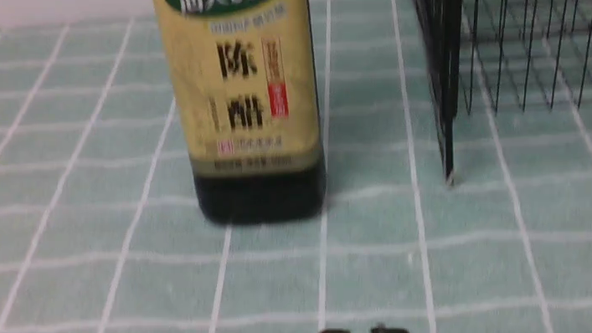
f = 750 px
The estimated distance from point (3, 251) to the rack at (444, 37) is 240 millimeters.
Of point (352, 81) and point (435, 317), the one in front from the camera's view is point (435, 317).
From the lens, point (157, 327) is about 330 millimeters away.
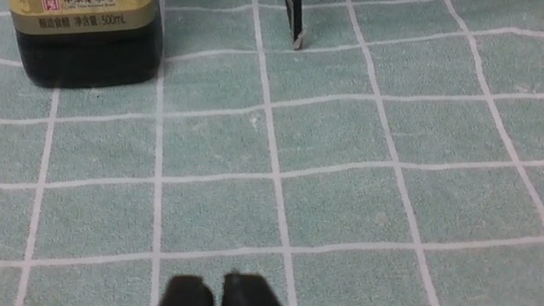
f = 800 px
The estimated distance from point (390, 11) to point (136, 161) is 164 millimeters.
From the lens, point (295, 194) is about 319 millimeters away.
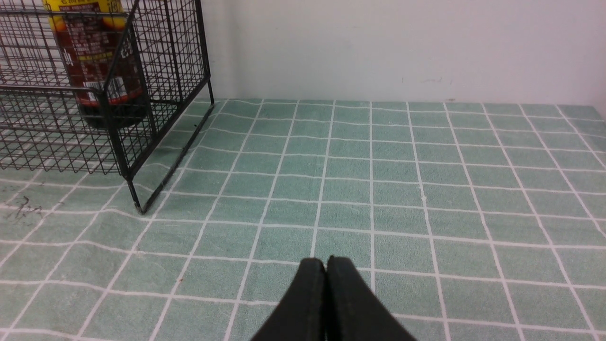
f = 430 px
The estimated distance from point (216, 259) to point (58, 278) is 116 millimeters.
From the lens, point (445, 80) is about 565 millimeters away.
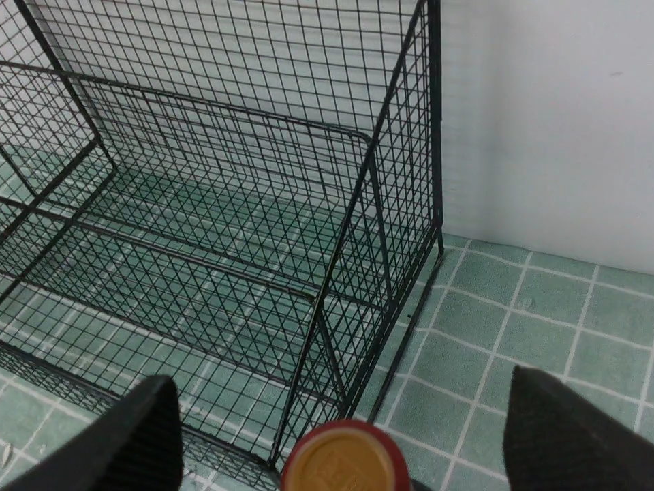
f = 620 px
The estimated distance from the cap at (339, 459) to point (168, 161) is 485 millimeters.
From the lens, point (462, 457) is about 397 millimeters away.
